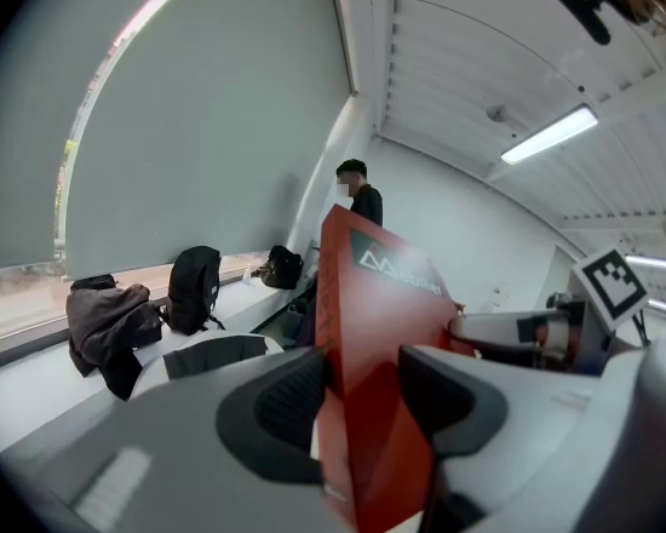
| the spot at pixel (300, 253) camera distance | 76.4 in |
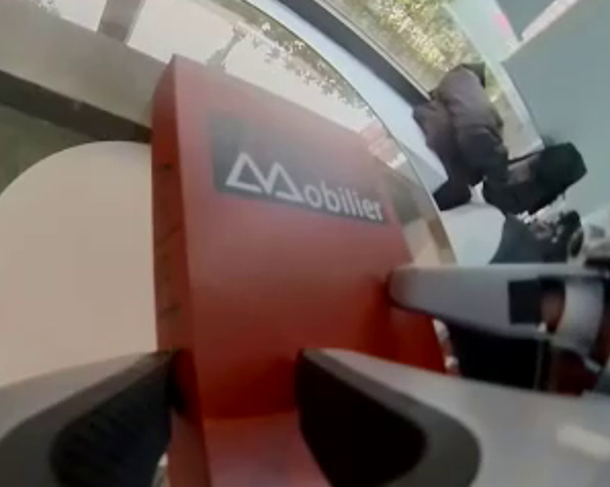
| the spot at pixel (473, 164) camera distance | 31.8 in |
